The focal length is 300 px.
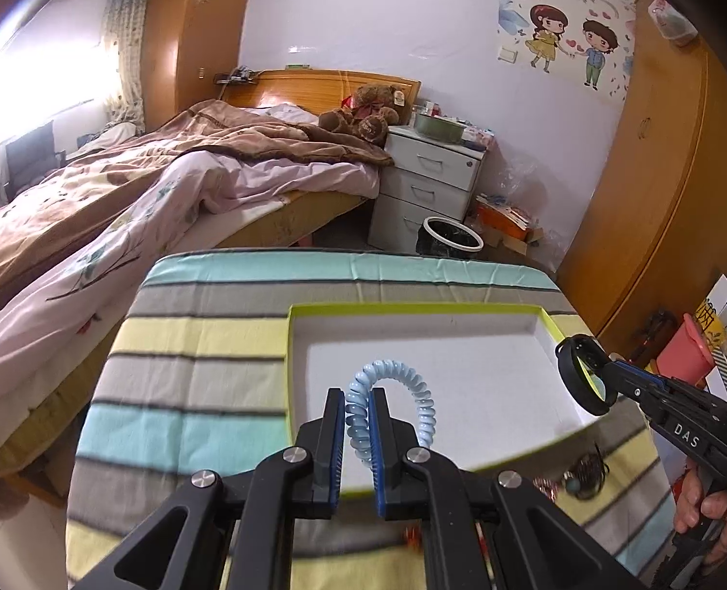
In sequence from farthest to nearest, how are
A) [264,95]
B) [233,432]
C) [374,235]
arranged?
[264,95]
[374,235]
[233,432]

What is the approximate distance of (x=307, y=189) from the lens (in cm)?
86.6

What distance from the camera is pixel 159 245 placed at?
18.54 inches

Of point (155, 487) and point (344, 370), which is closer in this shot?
point (155, 487)

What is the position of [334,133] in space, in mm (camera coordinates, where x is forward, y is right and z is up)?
(1150, -122, 702)

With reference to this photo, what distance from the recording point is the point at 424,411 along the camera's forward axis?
0.132 meters

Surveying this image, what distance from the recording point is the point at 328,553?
125 mm

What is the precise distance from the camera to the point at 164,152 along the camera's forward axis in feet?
3.188

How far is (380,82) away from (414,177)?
673 mm

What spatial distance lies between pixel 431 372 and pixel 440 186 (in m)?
1.053

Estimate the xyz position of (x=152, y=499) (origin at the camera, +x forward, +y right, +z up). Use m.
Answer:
(0.119, -0.136, -0.128)

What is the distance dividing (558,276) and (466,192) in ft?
2.601

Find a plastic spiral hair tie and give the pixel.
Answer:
(395,406)

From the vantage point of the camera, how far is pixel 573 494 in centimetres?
16.4

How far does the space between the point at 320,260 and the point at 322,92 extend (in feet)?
5.443

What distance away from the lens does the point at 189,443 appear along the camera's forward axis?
161 millimetres

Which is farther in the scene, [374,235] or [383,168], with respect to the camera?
[374,235]

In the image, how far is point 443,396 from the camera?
0.754 feet
